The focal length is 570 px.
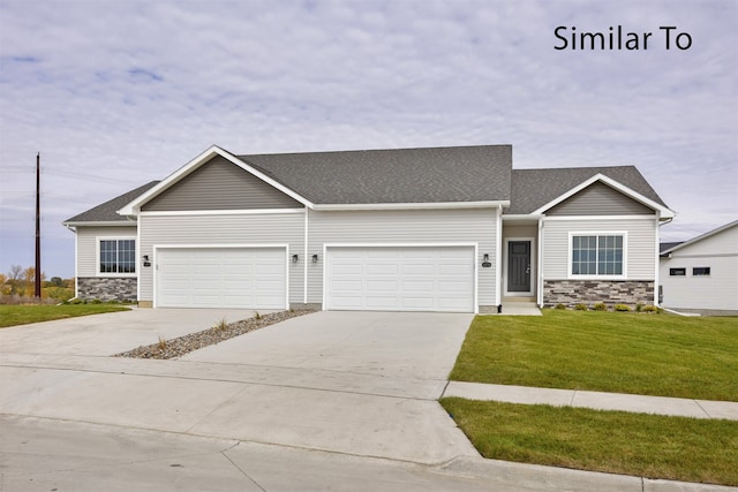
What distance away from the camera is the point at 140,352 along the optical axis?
1130 centimetres

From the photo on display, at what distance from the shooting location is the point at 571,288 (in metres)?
20.9

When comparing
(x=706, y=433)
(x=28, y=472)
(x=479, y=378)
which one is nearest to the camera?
(x=28, y=472)

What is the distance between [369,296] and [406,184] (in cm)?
432

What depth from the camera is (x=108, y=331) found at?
14.2m

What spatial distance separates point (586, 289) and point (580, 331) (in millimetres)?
7245

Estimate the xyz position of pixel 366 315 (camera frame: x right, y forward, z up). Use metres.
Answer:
(-0.09, 17.56, -2.13)

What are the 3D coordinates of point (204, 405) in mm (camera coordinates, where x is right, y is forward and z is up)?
(-2254, 7812, -2183)

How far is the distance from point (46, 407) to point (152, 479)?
3.76 meters

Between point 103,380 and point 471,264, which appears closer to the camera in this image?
point 103,380

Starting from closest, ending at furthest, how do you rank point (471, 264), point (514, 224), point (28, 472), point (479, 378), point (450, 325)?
point (28, 472) → point (479, 378) → point (450, 325) → point (471, 264) → point (514, 224)

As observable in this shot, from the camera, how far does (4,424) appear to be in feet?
24.1

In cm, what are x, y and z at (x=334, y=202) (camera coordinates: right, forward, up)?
(-115, 1931, 149)

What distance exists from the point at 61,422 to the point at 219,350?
167 inches

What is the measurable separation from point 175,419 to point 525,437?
4.30 m

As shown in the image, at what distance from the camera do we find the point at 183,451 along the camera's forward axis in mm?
6188

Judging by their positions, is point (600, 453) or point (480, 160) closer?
point (600, 453)

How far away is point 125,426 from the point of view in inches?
281

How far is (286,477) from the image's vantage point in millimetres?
5406

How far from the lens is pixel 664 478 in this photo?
5242 mm

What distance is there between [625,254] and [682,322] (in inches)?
156

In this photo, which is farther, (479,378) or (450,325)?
(450,325)

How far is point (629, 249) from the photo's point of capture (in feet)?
67.2
